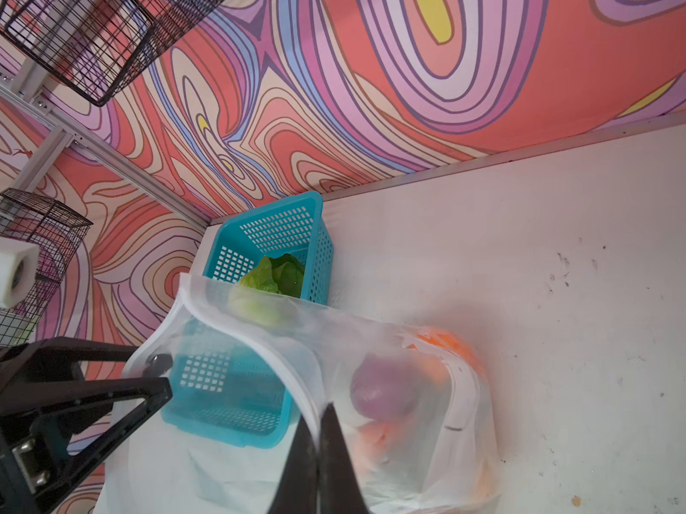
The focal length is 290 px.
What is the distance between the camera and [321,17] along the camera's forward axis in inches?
14.68

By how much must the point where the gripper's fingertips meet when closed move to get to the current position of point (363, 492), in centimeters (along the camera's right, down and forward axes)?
(2.2, 9.7, 10.0)

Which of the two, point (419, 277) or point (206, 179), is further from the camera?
point (206, 179)

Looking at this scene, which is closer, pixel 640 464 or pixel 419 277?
pixel 640 464

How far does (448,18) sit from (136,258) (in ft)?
2.652

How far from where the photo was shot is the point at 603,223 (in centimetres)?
36.2

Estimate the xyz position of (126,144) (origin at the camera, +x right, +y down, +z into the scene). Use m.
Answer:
(-0.523, -0.254, 0.651)

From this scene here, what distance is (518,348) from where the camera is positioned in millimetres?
344

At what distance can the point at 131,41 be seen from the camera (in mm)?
436

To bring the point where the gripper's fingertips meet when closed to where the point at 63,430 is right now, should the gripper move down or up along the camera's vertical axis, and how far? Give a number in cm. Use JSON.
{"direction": "down", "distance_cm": 6.2}

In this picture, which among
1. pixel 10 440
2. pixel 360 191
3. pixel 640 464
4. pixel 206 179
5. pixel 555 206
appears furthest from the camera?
pixel 206 179

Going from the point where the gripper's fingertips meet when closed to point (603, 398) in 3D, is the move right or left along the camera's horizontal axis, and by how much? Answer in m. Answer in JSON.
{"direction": "right", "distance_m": 0.254}

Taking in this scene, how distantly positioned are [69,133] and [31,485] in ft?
2.423

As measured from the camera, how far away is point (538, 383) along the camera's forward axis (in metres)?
0.323

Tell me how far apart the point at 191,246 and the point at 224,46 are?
1.893ft

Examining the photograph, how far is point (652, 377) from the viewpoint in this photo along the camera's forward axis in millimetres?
289

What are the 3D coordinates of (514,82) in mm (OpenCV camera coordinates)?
(223, -215, 399)

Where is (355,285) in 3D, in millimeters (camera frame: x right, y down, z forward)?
(18, 44, 487)

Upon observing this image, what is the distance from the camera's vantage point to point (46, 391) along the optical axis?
144 millimetres

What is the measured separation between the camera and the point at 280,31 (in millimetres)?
394

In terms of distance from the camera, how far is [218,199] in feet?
2.564

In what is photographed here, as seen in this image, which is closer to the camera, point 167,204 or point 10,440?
point 10,440

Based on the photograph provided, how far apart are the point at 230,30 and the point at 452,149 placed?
38.5 cm

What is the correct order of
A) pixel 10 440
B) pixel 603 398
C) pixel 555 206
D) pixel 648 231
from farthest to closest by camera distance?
pixel 555 206 > pixel 648 231 > pixel 603 398 > pixel 10 440

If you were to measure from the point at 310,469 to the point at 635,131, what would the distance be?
21.43 inches

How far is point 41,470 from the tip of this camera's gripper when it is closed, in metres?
0.173

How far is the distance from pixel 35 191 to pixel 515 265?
89.9 centimetres
